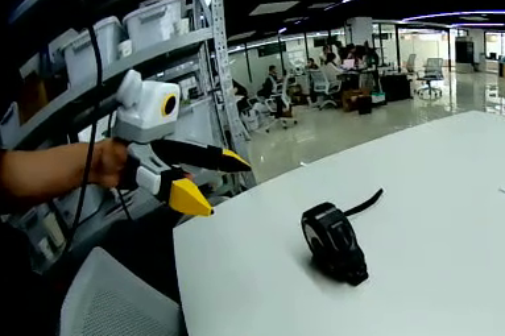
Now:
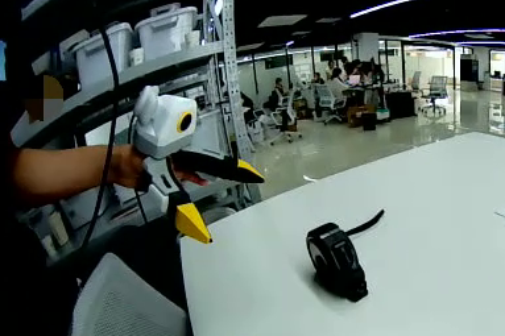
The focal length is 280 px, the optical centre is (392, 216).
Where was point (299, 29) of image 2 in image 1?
[292, 16]
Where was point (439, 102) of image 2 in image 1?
[435, 84]
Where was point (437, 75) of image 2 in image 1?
[432, 58]
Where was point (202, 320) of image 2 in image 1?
[196, 313]
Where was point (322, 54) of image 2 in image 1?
[315, 40]
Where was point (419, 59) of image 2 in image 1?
[414, 42]
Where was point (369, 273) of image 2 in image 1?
[369, 255]
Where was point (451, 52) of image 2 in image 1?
[446, 34]
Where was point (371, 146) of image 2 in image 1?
[367, 129]
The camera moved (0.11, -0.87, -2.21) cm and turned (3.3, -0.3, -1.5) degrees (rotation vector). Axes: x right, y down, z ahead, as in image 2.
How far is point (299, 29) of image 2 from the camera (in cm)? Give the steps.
Match in image 1: (292, 16)
Lens distortion: too large to triangulate
Estimated depth ≈ 497.4 cm
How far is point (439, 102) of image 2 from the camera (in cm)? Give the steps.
Match in image 1: (435, 84)
Lens distortion: too large to triangulate
Estimated depth ≈ 549.9 cm
